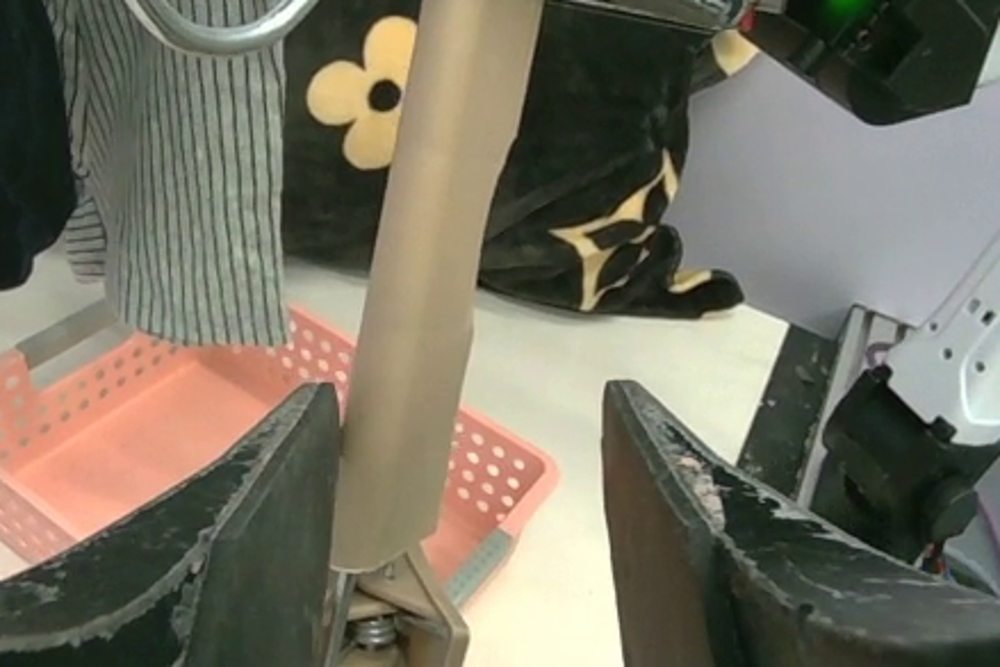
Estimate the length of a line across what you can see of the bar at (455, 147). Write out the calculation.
Physical size ~ 1.7 cm
Opposite edges: (401, 137), (506, 158)
Size in the image = sqrt((506 - 401)**2 + (158 - 137)**2) = 107 px
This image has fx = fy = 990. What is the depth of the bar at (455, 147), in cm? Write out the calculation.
Depth = focal length * physical size / size in the image = 990 * 1.7 / 107 = 15.7 cm
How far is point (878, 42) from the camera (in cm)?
30.6
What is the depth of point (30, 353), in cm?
57.0
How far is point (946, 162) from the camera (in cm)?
80.6
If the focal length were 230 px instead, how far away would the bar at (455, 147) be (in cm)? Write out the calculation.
Depth = focal length * physical size / size in the image = 230 * 1.7 / 107 = 3.7 cm
